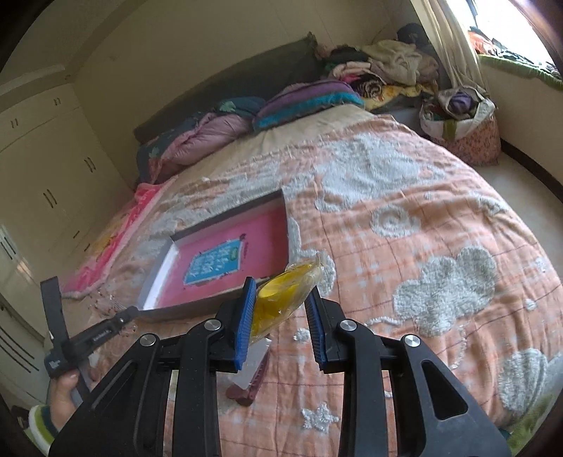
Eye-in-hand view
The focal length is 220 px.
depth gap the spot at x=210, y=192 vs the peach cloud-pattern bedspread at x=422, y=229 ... 42.9 centimeters.
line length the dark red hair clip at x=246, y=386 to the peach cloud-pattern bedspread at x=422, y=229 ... 29.5 centimeters.
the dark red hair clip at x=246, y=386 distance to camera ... 17.8 centimeters.
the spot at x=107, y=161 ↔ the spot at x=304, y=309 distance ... 329.7 centimeters.
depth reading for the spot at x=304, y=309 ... 24.3 centimeters.
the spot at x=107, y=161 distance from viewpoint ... 219.3 centimeters.
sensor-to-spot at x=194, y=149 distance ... 126.8 centimeters.
